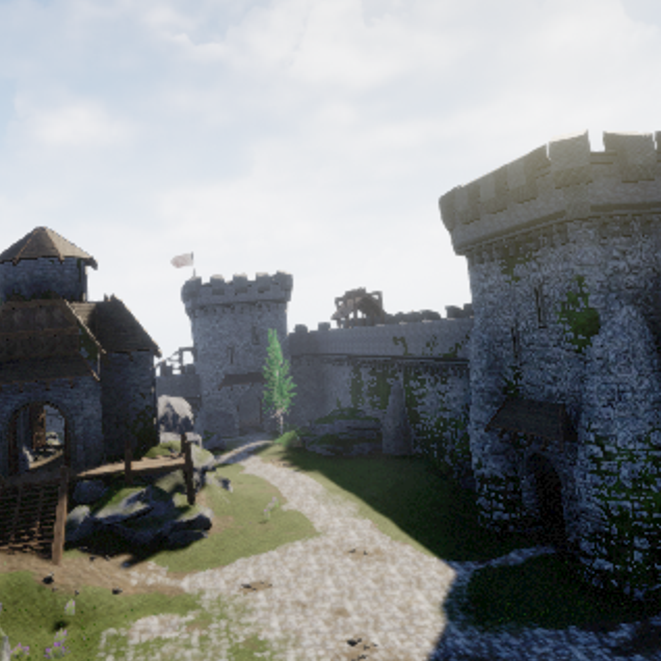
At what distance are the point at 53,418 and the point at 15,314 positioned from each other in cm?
3998

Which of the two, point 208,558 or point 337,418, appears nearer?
point 208,558

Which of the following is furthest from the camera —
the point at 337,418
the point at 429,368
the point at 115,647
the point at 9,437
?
the point at 337,418

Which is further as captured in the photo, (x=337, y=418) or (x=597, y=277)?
(x=337, y=418)

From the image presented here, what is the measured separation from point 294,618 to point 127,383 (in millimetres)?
19250

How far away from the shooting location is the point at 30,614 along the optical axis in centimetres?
2550

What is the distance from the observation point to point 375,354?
193ft

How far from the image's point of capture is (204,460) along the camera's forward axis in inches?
1568

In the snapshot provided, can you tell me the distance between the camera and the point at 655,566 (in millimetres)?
25215

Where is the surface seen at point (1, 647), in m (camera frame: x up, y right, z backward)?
(-9.57, -10.14, -21.27)

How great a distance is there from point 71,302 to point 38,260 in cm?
312

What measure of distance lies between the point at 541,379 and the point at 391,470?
20385 mm

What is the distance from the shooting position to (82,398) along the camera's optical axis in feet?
118

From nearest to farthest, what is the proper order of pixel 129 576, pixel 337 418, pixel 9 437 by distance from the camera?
pixel 129 576 < pixel 9 437 < pixel 337 418

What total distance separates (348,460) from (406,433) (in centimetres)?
516

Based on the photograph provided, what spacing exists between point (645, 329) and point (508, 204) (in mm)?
7964

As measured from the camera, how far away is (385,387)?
5879cm

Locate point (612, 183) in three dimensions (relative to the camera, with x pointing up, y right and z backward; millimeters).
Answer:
(5893, 11098, -26270)

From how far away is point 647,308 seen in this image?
27104mm

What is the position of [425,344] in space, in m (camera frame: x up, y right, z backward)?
(-0.75, 6.69, -48.55)

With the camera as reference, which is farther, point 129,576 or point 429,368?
point 429,368

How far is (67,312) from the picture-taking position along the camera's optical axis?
35746mm

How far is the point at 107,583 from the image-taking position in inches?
1118
